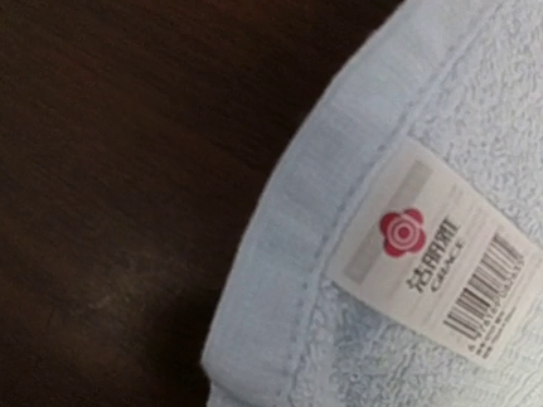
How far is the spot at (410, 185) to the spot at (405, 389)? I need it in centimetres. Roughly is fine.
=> around 4 centimetres
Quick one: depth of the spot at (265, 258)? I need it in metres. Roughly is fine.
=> around 0.08 metres
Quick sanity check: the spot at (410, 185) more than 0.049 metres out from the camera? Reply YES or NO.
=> YES
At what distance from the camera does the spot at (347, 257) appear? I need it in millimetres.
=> around 75 millimetres
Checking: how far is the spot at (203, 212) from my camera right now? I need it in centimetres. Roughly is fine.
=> around 9 centimetres
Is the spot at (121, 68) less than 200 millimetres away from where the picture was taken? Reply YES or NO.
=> YES
